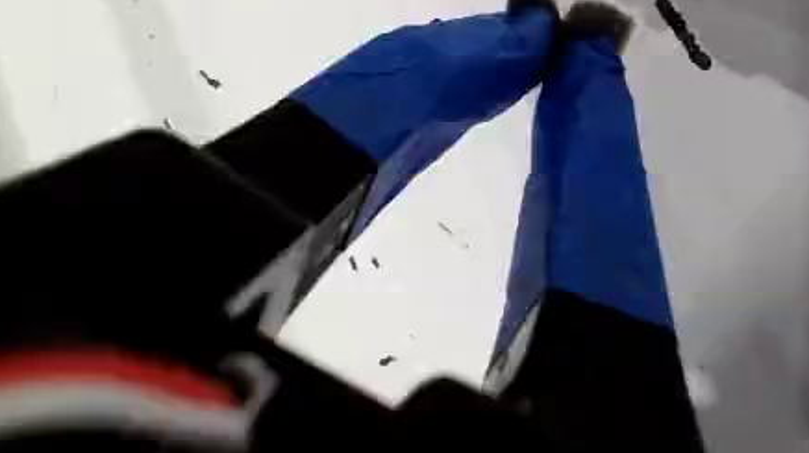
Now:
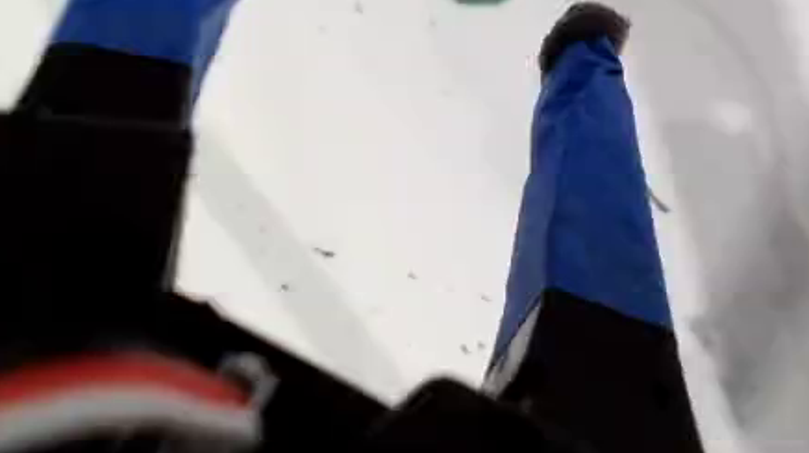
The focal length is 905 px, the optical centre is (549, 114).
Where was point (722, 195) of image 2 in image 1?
[692, 110]
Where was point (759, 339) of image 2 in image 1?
[734, 374]
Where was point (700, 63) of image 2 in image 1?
out of view
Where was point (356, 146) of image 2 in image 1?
out of view
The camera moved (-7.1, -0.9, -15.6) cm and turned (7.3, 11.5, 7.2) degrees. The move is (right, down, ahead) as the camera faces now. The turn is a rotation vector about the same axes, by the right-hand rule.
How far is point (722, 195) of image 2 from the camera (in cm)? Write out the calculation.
In image 1: (692, 110)
Lens distortion: small
With the camera's turn undone = (692, 110) rotated by (-7.3, -11.5, -7.2) degrees = (515, 219)
Shift in x = 515 - 722 = -207 px
Pixels from centre = 515 - 549 = -34 px
Depth = (focal length * move right - pixels from centre * move ahead) / shift = (905 * (-7.1) - (-34) * (-15.6)) / (-207) = (-6425.5 - 530.4) / (-207) = -6955.9 / (-207) = 33.6 cm
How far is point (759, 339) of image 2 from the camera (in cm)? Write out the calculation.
In image 1: (734, 374)
Lens distortion: small
With the camera's turn undone = (734, 374) rotated by (-7.3, -11.5, -7.2) degrees = (593, 481)
Shift in x = 593 - 759 = -166 px
Pixels from centre = 593 - 549 = 44 px
Depth = (focal length * move right - pixels from centre * move ahead) / shift = (905 * (-7.1) - 44 * (-15.6)) / (-166) = (-6425.5 - (-686.4)) / (-166) = -5739.1 / (-166) = 34.6 cm
